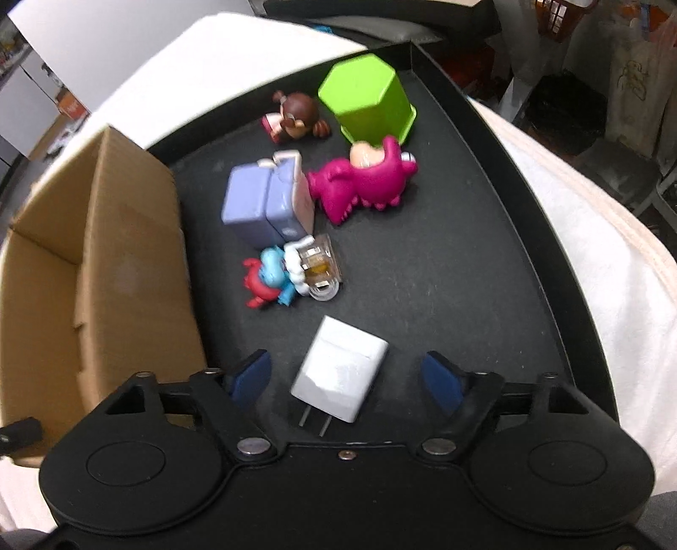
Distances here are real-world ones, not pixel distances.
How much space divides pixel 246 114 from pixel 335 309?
186mm

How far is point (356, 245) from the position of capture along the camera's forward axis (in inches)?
7.71

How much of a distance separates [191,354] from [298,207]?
0.337 ft

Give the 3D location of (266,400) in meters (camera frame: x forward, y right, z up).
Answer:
(0.175, -0.048, -0.072)

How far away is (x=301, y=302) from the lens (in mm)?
190

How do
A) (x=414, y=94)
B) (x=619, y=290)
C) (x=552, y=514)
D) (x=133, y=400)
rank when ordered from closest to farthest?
(x=552, y=514) → (x=133, y=400) → (x=619, y=290) → (x=414, y=94)

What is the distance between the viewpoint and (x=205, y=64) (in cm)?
32.1

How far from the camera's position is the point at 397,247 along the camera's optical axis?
0.627ft

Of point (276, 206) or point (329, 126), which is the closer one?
point (276, 206)

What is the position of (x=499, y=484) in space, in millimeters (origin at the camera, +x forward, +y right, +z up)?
(42, 27, -36)

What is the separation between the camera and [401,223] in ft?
0.641

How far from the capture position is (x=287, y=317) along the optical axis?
0.189 meters

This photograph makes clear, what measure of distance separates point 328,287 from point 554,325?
140 millimetres

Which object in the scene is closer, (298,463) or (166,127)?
(298,463)

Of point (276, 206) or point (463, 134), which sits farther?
point (463, 134)

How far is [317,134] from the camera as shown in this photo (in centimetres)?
22.0

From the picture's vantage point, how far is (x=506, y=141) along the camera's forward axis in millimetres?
196

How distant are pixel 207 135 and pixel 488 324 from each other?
0.267 m

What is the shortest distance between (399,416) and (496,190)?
0.157 m

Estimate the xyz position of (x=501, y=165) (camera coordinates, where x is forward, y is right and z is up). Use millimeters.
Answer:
(172, 97, 72)

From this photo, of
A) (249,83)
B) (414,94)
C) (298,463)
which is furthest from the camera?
(249,83)

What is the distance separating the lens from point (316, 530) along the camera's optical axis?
1.44 inches

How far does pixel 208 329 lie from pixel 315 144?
6.16 inches
